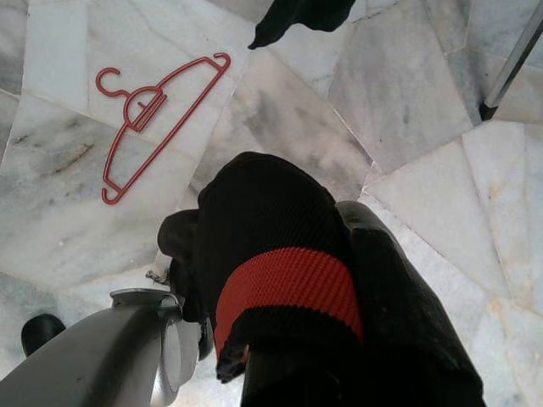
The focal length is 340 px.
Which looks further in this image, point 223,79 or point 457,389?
point 223,79

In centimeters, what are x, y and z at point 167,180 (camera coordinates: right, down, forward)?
(-20.0, -3.4, 63.4)

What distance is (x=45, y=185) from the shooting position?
610mm

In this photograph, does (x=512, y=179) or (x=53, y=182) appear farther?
(x=512, y=179)

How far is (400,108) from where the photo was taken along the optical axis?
2.302ft

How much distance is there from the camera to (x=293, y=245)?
72mm

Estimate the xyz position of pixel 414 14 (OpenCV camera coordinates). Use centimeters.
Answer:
(29.3, -38.7, 72.0)

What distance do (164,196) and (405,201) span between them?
1.548 ft

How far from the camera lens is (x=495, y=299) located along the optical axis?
701mm

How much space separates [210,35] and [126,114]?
0.732 feet

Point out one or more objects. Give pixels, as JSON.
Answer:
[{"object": "red band", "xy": [284, 289]}]

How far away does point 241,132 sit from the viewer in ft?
2.160

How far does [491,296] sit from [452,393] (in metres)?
0.768

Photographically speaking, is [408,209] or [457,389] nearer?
[457,389]

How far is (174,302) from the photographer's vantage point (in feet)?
1.076

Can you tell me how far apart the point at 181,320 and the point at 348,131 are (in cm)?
49.5

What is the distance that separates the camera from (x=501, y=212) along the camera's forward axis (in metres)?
0.716

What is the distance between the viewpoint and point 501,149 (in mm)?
724
